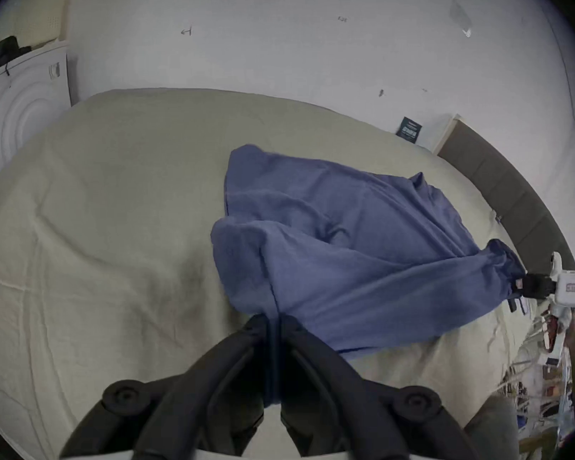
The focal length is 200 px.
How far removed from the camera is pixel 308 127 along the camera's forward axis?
1.841 ft

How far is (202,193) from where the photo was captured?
26.0cm

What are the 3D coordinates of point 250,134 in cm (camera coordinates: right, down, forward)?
(-8.1, -21.5, 41.6)

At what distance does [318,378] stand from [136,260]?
209 mm

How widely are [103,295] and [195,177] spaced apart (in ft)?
0.678

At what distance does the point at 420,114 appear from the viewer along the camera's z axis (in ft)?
3.128

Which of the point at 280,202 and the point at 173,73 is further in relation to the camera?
the point at 173,73

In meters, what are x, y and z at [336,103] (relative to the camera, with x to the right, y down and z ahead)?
(0.259, -0.651, 0.900)

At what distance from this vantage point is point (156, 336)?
13.9cm

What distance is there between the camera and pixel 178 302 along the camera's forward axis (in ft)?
0.545

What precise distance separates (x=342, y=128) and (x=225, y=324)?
72.1cm

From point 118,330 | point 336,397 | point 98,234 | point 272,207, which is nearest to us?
point 336,397

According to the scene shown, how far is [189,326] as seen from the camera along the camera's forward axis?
15.6 cm

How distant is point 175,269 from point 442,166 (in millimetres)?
1242

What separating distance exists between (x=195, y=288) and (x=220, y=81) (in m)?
0.956

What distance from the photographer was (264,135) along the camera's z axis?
0.431 meters

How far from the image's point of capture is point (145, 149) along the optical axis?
0.962 ft

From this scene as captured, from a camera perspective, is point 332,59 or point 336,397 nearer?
point 336,397

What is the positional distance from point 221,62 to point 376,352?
109.2 cm

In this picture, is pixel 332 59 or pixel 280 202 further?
pixel 332 59

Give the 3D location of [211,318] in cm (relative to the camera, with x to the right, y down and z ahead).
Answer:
(-7.0, 8.3, 16.8)

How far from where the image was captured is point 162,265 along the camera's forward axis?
18.3cm

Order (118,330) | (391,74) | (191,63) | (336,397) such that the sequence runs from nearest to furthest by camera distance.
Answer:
(336,397), (118,330), (191,63), (391,74)
